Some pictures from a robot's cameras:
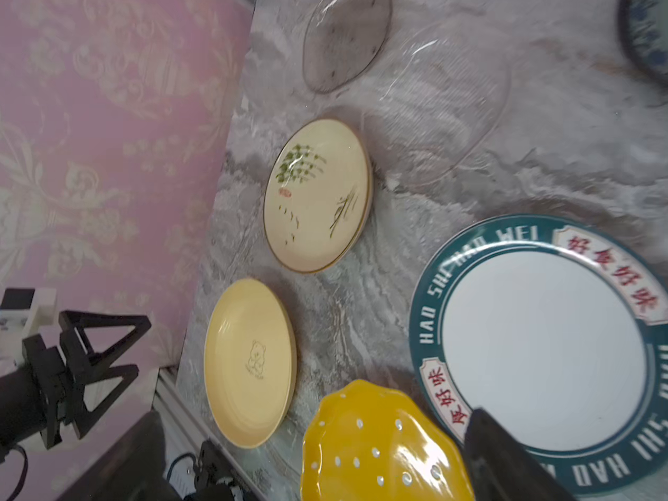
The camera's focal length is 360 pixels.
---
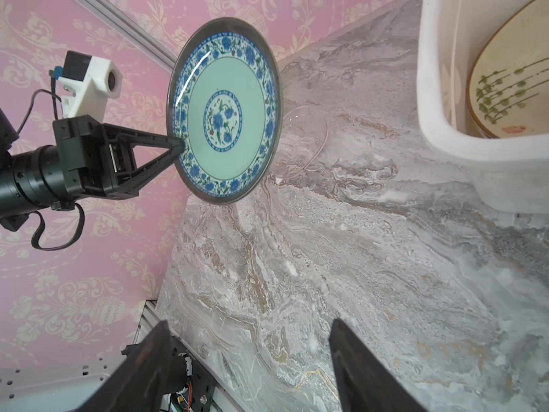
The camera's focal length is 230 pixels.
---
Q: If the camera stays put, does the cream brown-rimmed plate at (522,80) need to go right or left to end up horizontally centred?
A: Left
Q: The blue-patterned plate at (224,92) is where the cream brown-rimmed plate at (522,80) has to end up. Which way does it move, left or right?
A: Left
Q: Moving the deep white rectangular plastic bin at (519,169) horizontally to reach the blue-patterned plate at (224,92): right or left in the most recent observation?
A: Left
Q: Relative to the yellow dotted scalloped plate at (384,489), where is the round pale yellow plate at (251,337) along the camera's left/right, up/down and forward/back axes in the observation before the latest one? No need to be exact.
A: 15cm left, 8cm up, 18cm forward
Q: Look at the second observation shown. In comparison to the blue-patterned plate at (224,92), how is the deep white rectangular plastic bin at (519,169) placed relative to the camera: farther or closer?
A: Closer
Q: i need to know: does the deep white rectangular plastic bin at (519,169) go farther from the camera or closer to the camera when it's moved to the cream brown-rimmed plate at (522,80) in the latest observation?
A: Farther
